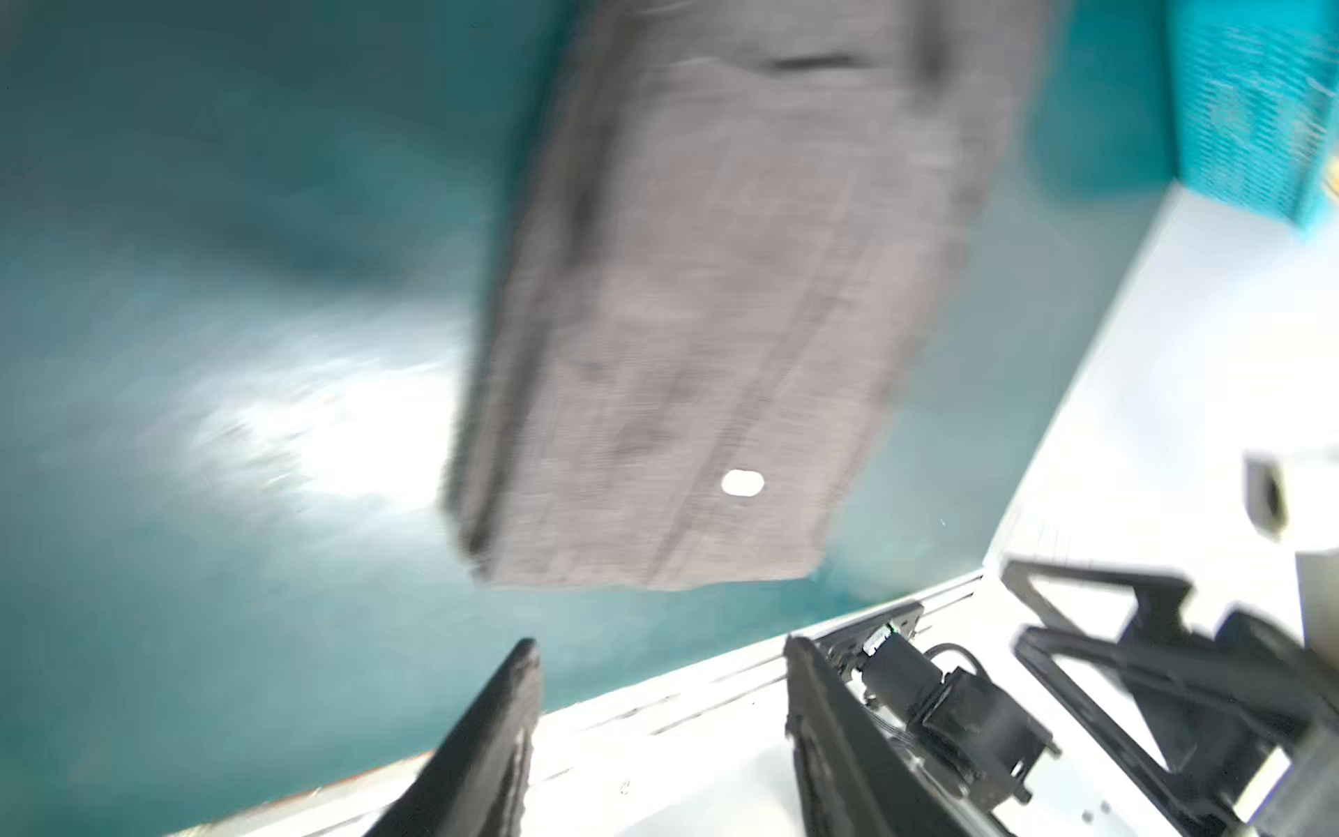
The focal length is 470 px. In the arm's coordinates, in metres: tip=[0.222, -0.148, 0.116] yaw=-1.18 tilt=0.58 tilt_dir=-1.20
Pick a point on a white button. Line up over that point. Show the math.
White button: pixel (741, 483)
Where the gripper would land: (513, 456)
Error right in the picture ~ 0.088 m
Error up in the picture ~ -0.032 m
Picture right, in the arm's axes = (cos(yaw), sin(yaw)) = (cos(-1.18), sin(-1.18)) = (0.381, -0.925)
Picture up, in the arm's axes = (-sin(yaw), cos(yaw)) = (0.925, 0.381)
Move = error right * picture right + error up * picture up = 0.088 * (0.381, -0.925) + (-0.032) * (0.925, 0.381) = (0.004, -0.094) m
New position = tip + move = (0.222, -0.148) + (0.004, -0.094) = (0.226, -0.242) m
Distance to move = sqrt(0.004**2 + (-0.094)**2) = 0.094 m
Lined up before the move (within 0.02 m)? 0.094 >= 0.02, so no
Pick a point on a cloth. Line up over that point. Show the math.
Cloth: pixel (774, 146)
Where the gripper would land: (513, 456)
Error right in the picture ~ 0.080 m
Error up in the picture ~ 0.089 m
Picture right, in the arm's axes = (cos(yaw), sin(yaw)) = (cos(-1.18), sin(-1.18)) = (0.381, -0.925)
Picture up, in the arm's axes = (-sin(yaw), cos(yaw)) = (0.925, 0.381)
Move = error right * picture right + error up * picture up = 0.080 * (0.381, -0.925) + 0.089 * (0.925, 0.381) = (0.113, -0.040) m
New position = tip + move = (0.222, -0.148) + (0.113, -0.040) = (0.335, -0.188) m
Distance to move = sqrt(0.113**2 + (-0.040)**2) = 0.120 m
Lined up before the move (within 0.02 m)? 0.120 >= 0.02, so no
